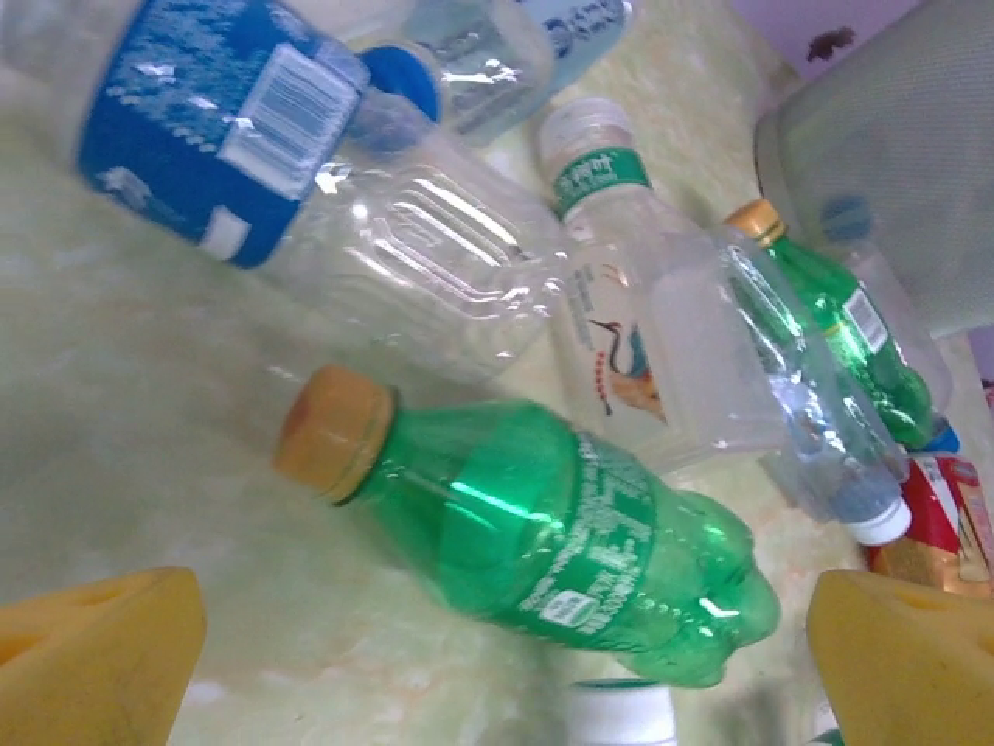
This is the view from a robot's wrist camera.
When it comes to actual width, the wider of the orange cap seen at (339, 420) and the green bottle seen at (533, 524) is the green bottle.
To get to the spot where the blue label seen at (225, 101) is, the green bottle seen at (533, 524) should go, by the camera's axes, 0.07 meters to the left, 0.09 meters up and 0.02 meters back.
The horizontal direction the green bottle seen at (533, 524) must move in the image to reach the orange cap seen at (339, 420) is left.
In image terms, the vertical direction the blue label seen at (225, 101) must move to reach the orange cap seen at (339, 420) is down.
